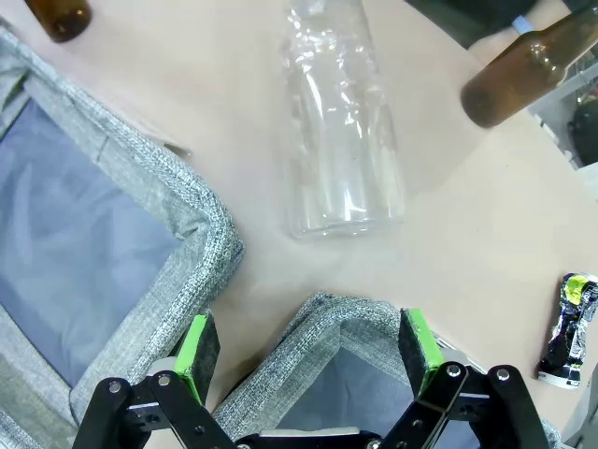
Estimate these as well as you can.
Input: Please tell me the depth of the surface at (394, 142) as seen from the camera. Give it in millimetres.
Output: ~285 millimetres.
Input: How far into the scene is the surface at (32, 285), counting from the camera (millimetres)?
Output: ~218 millimetres.
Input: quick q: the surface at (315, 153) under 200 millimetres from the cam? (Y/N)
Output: N.
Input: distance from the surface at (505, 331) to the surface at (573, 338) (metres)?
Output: ~0.09 metres.
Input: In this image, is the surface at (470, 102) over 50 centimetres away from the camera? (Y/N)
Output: N.
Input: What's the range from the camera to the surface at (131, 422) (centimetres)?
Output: ~8 centimetres.
